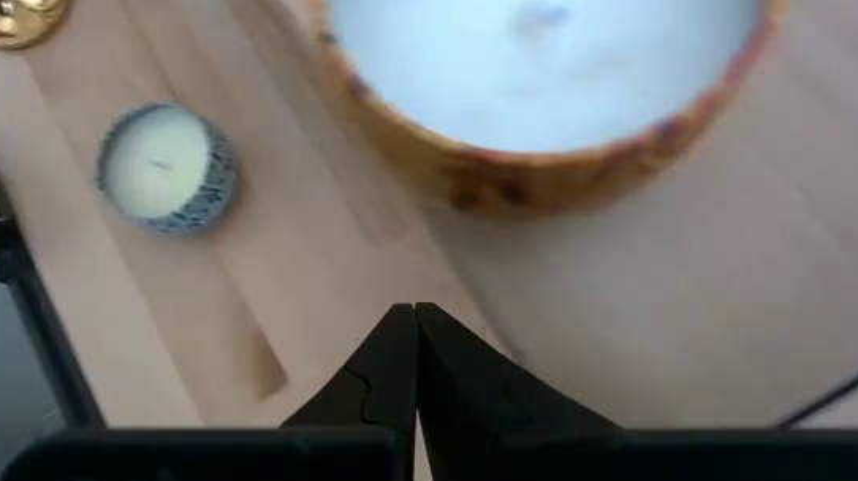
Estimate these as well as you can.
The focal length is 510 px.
| the blue-patterned candle grasp width | 7 cm |
| the blue-patterned candle camera range | 24 cm |
